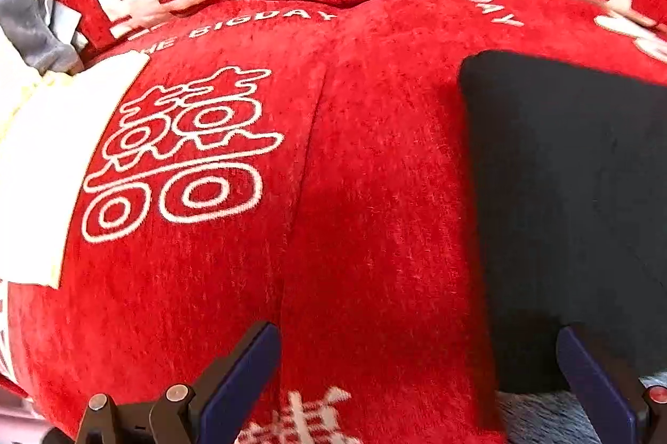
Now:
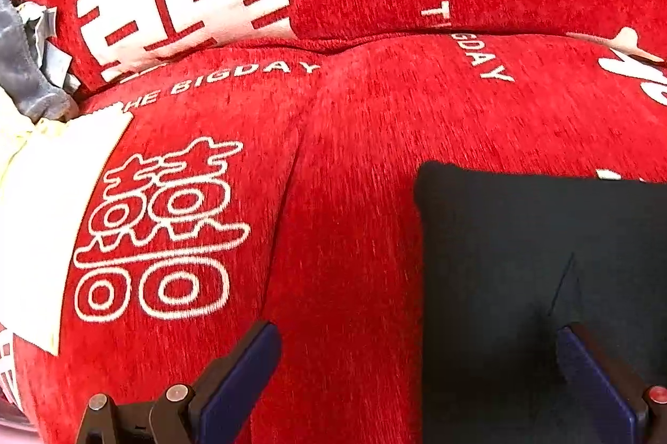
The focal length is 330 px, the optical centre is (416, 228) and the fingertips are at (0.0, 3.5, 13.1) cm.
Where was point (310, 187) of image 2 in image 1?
[343, 100]
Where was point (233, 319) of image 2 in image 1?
[265, 218]
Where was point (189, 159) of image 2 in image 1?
[215, 83]
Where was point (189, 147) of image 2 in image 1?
[215, 74]
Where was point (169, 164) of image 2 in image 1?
[194, 89]
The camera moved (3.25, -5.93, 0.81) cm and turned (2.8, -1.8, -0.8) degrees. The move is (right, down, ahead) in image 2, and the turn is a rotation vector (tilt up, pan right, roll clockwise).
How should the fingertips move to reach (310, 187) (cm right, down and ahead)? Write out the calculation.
Same point in image 1: (343, 100)
Lens distortion: too large to triangulate
Depth ≈ 24.2 cm
Right of the camera ≈ -8.1 cm
Down from the camera ≈ -3.1 cm
From the fingertips = (right, down, depth) - fingertips = (-8.1, -3.1, 24.2) - (0.0, 3.5, 13.1) = (-8.1, -6.6, 11.1) cm
Between the fingers? no
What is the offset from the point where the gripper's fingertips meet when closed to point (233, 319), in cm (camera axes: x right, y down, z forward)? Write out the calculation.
Same point in image 1: (265, 218)
Lens distortion: too large to triangulate
Depth ≈ 18.7 cm
Right of the camera ≈ -12.0 cm
Down from the camera ≈ 6.0 cm
From the fingertips = (right, down, depth) - fingertips = (-12.0, 6.0, 18.7) - (0.0, 3.5, 13.1) = (-12.0, 2.5, 5.6) cm
Between the fingers? no
